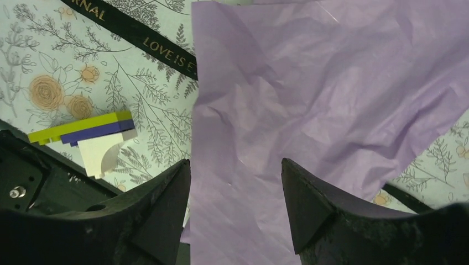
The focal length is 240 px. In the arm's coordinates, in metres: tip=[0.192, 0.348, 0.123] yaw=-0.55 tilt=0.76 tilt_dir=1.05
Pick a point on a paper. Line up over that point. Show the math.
Paper: pixel (334, 81)
Spot straight below the gripper: (239, 144)
Gap right in the picture: about 0.087 m
Gap up in the picture: about 0.058 m
Picture right, in the arm's axes = (cos(yaw), sin(yaw)) = (cos(-0.55), sin(-0.55)) = (0.853, -0.523)
Picture up, in the arm's axes = (-sin(yaw), cos(yaw)) = (0.523, 0.853)
Move = gap right * picture right + gap up * picture up = 0.087 * (0.853, -0.523) + 0.058 * (0.523, 0.853) = (0.105, 0.004) m
Target = tip + move = (0.192, 0.348) + (0.105, 0.004) = (0.297, 0.352) m
Length of the move = sqrt(0.105^2 + 0.004^2) = 0.105 m
Lined up before the move (within 0.02 m)? 0.105 >= 0.02, so no
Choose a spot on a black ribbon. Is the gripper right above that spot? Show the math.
Black ribbon: pixel (106, 16)
Spot straight below the gripper: (239, 144)
Gap right in the picture: about -0.140 m
Gap up in the picture: about 0.133 m
Picture right, in the arm's axes = (cos(yaw), sin(yaw)) = (cos(-0.55), sin(-0.55)) = (0.853, -0.523)
Picture up, in the arm's axes = (-sin(yaw), cos(yaw)) = (0.523, 0.853)
Move = gap right * picture right + gap up * picture up = -0.140 * (0.853, -0.523) + 0.133 * (0.523, 0.853) = (-0.050, 0.187) m
Target = tip + move = (0.192, 0.348) + (-0.050, 0.187) = (0.142, 0.535) m
Length of the move = sqrt((-0.050)^2 + 0.187^2) = 0.194 m
Lined up (within 0.02 m)? 0.194 >= 0.02, so no
